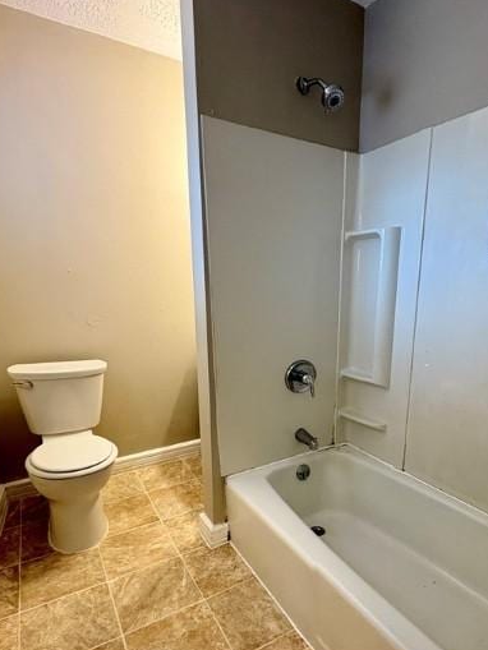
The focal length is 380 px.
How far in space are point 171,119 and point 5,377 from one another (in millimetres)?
1632

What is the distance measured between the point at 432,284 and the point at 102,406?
1898 millimetres

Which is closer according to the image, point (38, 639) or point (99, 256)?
point (38, 639)

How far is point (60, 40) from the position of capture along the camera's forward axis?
6.89 ft

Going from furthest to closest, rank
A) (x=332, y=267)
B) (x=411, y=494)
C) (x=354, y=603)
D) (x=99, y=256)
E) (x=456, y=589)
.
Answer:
(x=99, y=256), (x=332, y=267), (x=411, y=494), (x=456, y=589), (x=354, y=603)

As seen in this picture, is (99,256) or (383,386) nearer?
(383,386)

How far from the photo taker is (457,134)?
1.37 m

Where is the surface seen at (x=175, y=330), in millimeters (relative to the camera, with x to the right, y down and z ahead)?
(-406, 60, 2465)

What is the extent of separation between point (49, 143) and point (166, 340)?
110cm

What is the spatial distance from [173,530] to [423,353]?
1430 millimetres

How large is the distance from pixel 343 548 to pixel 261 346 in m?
0.98

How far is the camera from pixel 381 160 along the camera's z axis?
168 cm

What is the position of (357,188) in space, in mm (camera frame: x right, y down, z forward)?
(532, -604, 1786)

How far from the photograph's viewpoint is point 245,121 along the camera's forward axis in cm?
155

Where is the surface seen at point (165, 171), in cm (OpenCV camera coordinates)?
(-41, -82, 235)

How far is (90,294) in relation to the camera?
7.30 ft

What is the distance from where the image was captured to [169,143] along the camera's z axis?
2351mm

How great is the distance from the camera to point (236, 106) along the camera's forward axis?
1.53 meters

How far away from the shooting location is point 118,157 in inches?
88.2

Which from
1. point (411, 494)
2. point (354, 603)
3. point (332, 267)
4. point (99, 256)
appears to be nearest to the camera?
point (354, 603)

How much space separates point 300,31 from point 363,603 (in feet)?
6.63

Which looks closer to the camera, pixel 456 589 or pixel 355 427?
pixel 456 589

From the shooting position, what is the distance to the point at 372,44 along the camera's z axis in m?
1.73
